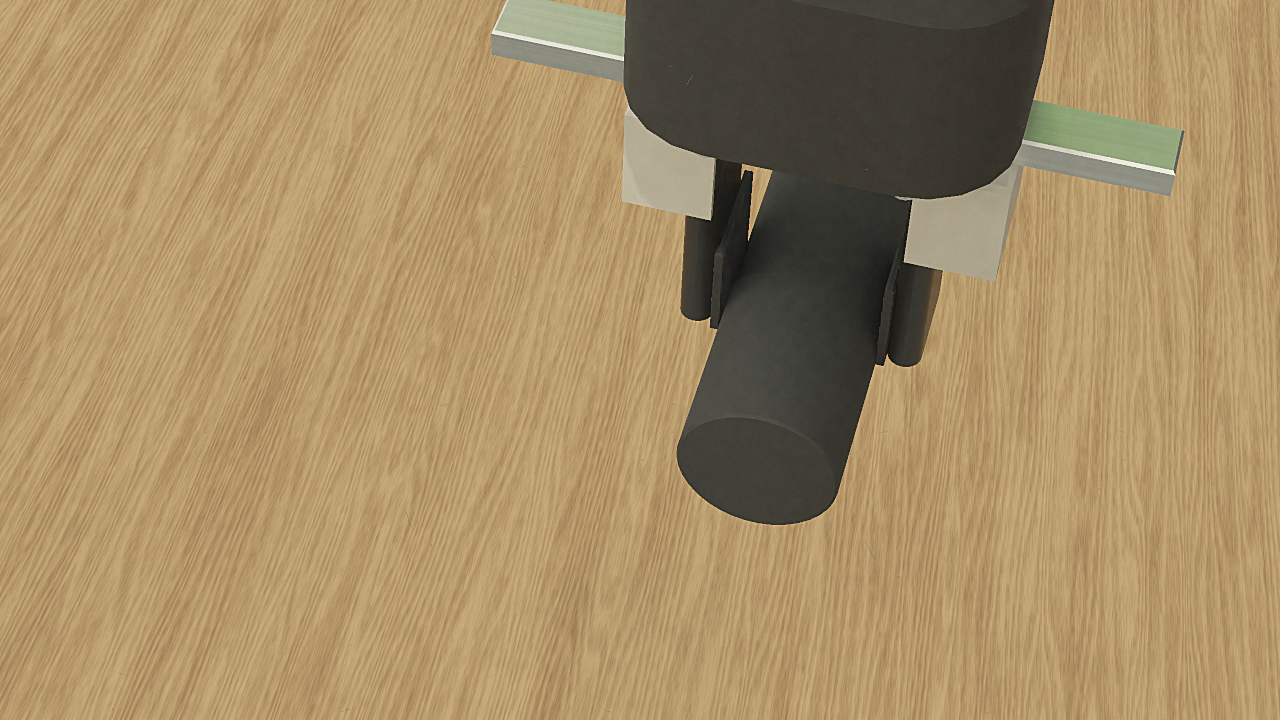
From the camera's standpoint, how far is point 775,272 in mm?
513

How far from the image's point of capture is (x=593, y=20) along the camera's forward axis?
49.2 centimetres

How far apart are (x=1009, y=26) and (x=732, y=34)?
0.043 meters

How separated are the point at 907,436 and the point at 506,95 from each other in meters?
0.635

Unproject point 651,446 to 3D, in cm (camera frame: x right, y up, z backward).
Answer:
(0.9, -6.9, -223.8)

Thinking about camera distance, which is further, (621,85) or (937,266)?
(621,85)

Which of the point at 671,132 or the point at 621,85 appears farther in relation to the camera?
the point at 621,85

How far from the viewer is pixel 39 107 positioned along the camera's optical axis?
2.686 metres

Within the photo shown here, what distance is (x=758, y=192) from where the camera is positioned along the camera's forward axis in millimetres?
2525

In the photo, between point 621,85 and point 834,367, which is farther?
point 621,85

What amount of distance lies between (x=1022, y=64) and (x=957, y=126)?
0.046 ft

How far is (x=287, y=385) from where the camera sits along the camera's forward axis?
91.35 inches

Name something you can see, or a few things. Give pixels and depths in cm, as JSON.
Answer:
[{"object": "cylinder", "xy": [793, 352], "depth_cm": 49.9}]

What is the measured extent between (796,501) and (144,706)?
5.189 feet

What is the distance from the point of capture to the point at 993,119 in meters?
0.450

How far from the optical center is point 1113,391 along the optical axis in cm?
227.4

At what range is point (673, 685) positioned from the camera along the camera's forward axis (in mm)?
2018

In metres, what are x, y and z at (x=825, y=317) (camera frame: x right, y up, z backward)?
(0.033, 0.008, -0.506)
